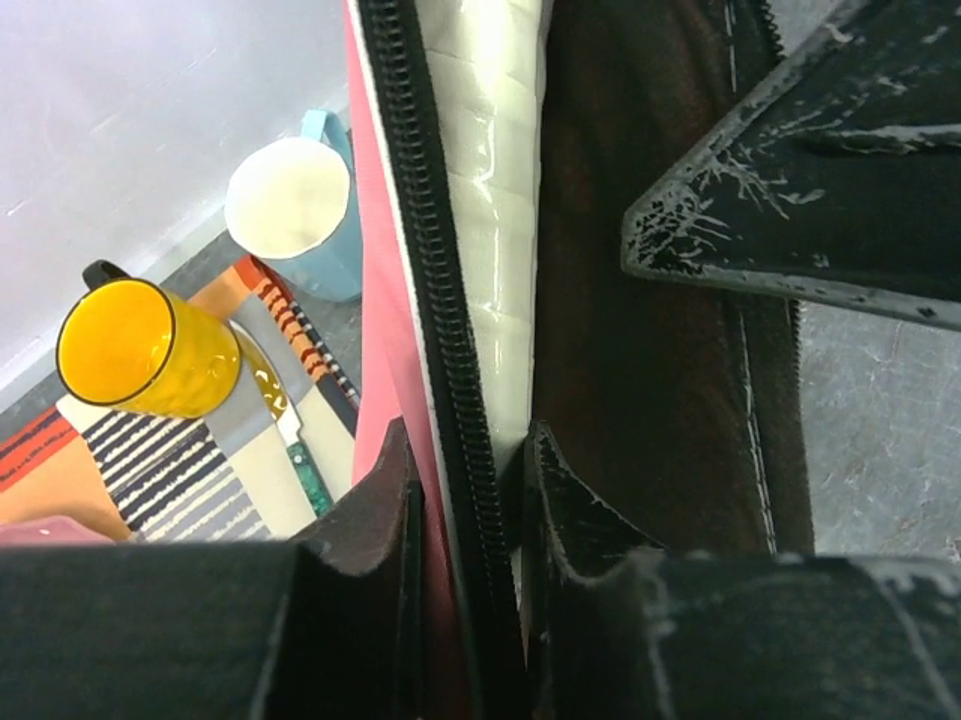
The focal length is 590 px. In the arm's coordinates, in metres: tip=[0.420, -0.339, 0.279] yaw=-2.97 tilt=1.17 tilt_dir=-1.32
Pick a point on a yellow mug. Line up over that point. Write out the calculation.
Yellow mug: pixel (138, 351)
Spot straight below the gripper: (482, 435)
Error right in the image ≈ -0.292 m
Error up in the image ≈ 0.103 m
Image right, in the arm's axes = (cos(yaw), sin(yaw)) = (cos(-2.97), sin(-2.97)) = (-0.985, -0.171)
Image up, in the arm's axes = (-sin(yaw), cos(yaw)) = (0.171, -0.985)
Move = error right × image right + error up × image up = -0.292 × (-0.985, -0.171) + 0.103 × (0.171, -0.985) = (0.305, -0.052) m
New position = tip + move = (0.420, -0.339) + (0.305, -0.052) = (0.725, -0.391) m
Length of the move = √(0.305² + (-0.052)²) = 0.309 m
Lined up before moving (within 0.02 m)? 0.309 ≥ 0.02, so no
